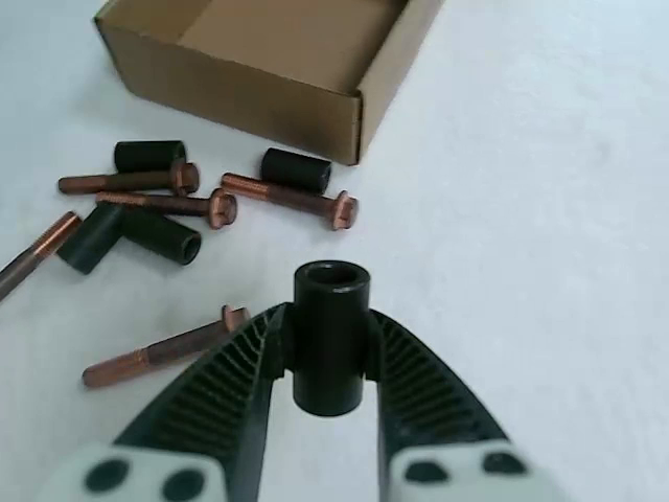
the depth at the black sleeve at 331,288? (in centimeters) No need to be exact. 13
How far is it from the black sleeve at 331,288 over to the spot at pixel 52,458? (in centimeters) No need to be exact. 16
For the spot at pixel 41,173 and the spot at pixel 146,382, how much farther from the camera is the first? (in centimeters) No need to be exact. 5
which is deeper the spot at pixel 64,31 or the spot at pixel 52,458 spot at pixel 64,31
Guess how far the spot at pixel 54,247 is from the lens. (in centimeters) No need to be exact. 24
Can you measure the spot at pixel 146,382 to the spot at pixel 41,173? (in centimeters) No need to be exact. 14
